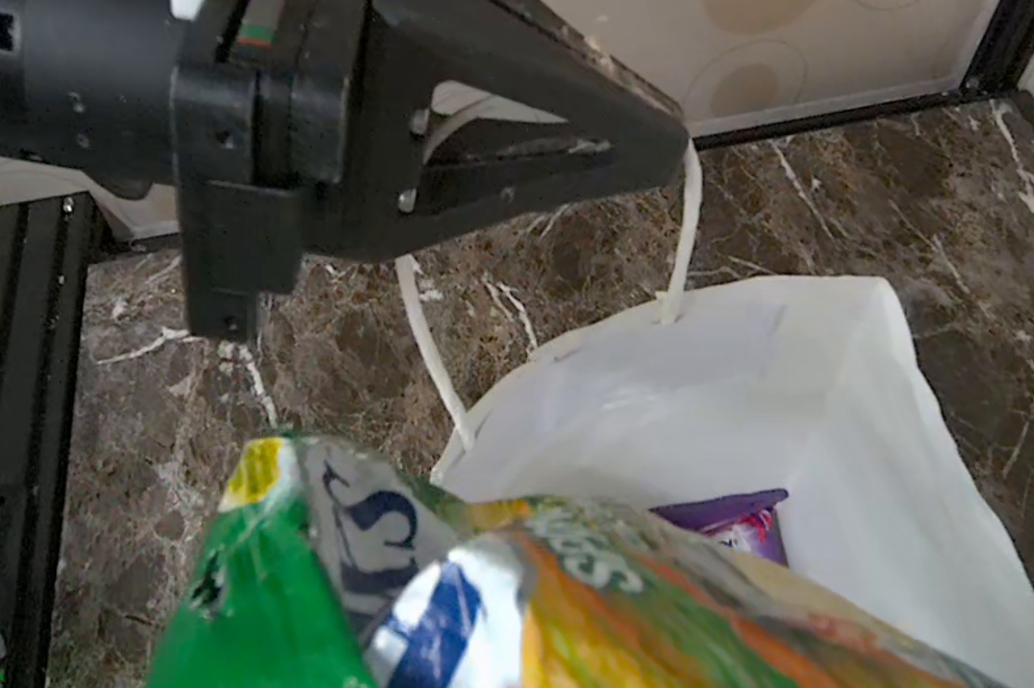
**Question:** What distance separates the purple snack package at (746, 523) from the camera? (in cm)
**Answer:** 39.6 centimeters.

